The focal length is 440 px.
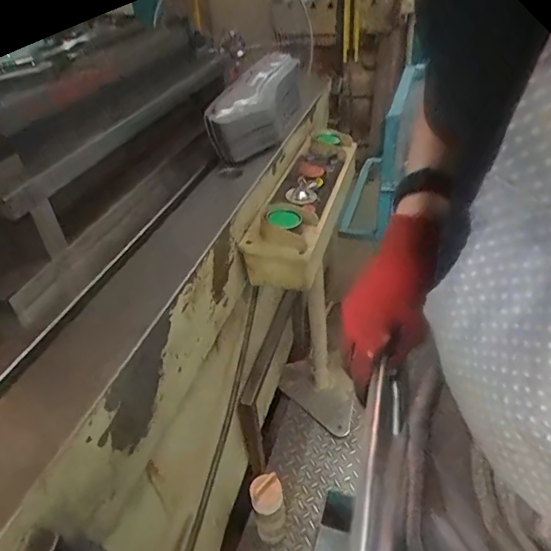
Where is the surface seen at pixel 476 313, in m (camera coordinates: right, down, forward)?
(0.104, 0.020, 0.229)

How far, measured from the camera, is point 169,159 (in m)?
0.968

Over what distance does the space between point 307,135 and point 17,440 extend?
3.404ft

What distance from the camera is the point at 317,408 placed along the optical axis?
1.363 m

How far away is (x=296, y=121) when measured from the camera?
1187 millimetres

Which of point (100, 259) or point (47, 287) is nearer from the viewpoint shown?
point (47, 287)

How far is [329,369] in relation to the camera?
1381 millimetres

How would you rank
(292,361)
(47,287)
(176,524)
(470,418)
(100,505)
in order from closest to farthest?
(470,418), (100,505), (47,287), (176,524), (292,361)

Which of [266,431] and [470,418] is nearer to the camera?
[470,418]

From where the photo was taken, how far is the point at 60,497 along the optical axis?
45.1 cm

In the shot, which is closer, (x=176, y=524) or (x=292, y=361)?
(x=176, y=524)

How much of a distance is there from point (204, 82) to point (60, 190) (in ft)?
1.995

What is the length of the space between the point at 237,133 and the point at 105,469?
0.696 m

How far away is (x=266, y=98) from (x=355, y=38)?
66.1 centimetres

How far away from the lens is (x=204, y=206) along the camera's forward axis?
35.68 inches

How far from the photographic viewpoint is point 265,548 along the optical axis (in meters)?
1.070

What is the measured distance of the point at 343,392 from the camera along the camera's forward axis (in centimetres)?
138.6

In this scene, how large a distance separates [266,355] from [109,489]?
608 mm

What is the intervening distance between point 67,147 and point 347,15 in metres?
1.157

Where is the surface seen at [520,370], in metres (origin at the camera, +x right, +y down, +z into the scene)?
(0.112, 0.044, 0.203)

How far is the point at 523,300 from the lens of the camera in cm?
20.2

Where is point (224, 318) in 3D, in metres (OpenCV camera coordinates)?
(-0.096, 0.079, 0.821)

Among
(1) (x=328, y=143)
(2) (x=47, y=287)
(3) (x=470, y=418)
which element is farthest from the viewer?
(1) (x=328, y=143)
